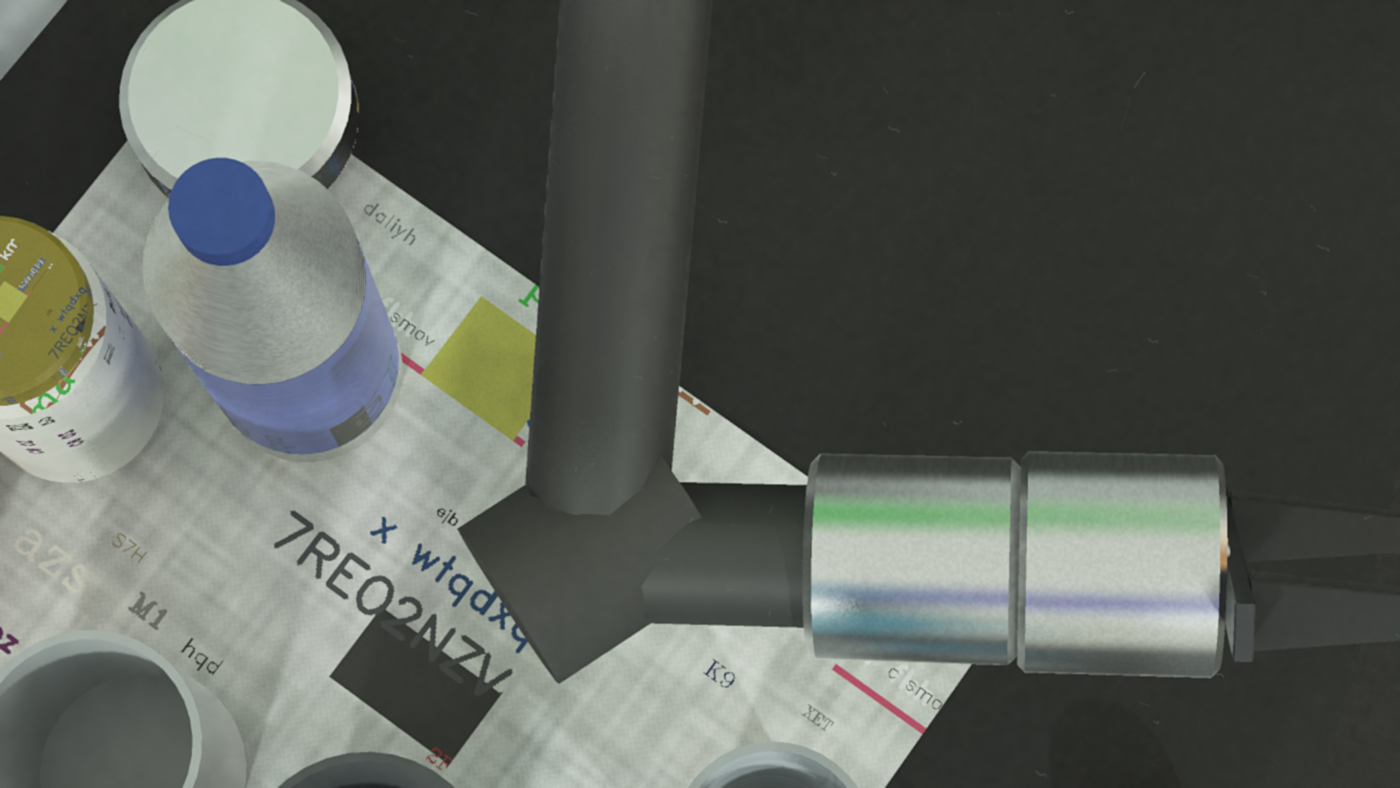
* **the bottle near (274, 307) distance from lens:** 88.1 centimeters
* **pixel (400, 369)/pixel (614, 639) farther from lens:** pixel (400, 369)
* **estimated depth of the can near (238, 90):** 104.1 centimeters
